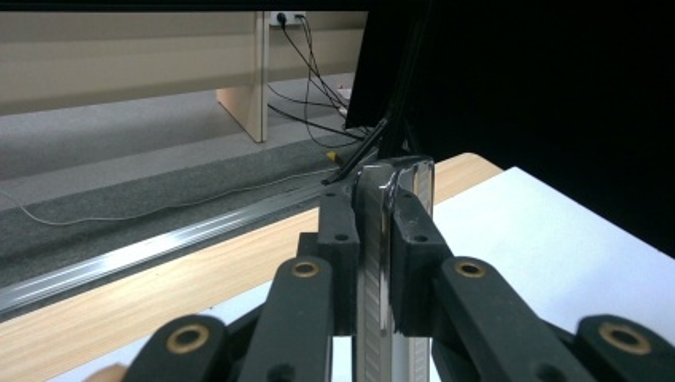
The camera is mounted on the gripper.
Tell me which of the dark phone case at [386, 263] and the point at [610, 327] is more distant from the lens.
From the camera's viewpoint, the farther of the dark phone case at [386, 263] and the point at [610, 327] is the dark phone case at [386, 263].
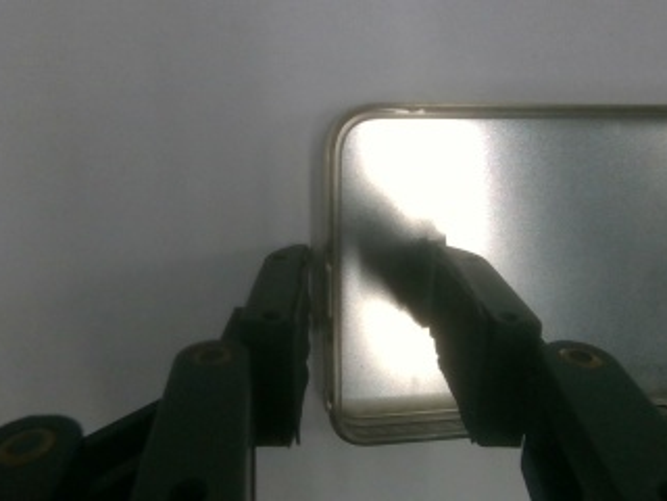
Tell me which of the point at [663, 176] and the point at [253, 28] is more distant from the lens.
From the camera's viewpoint, the farther of the point at [663, 176] and the point at [253, 28] is the point at [663, 176].
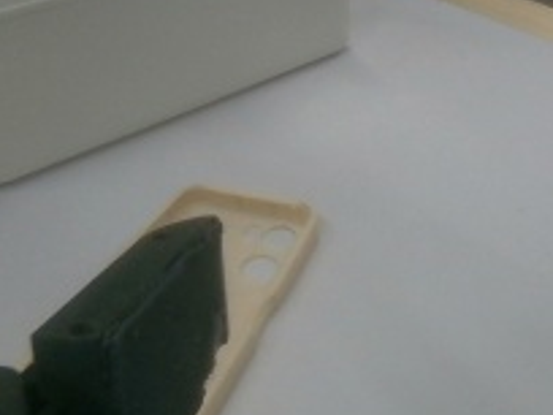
Tell me which of the white bin at [104, 17] and the point at [142, 405] is more distant from the lens.
From the camera's viewpoint, the farther of the white bin at [104, 17] and the point at [142, 405] is the white bin at [104, 17].
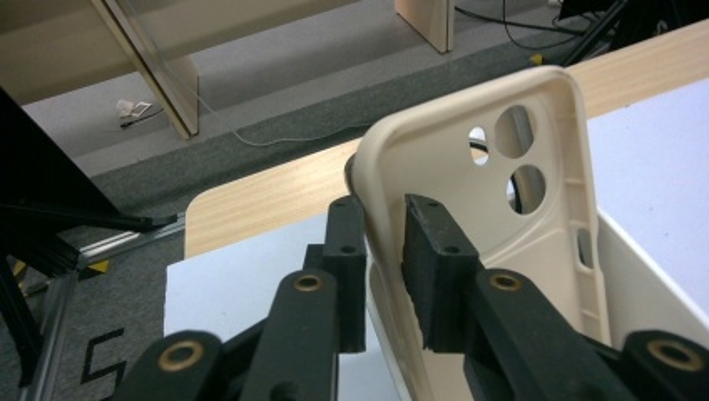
Tell me which of the case at [502, 243] and the point at [582, 74] is more distant from the lens.
From the camera's viewpoint, the farther of the case at [502, 243] and the point at [582, 74] is the point at [582, 74].
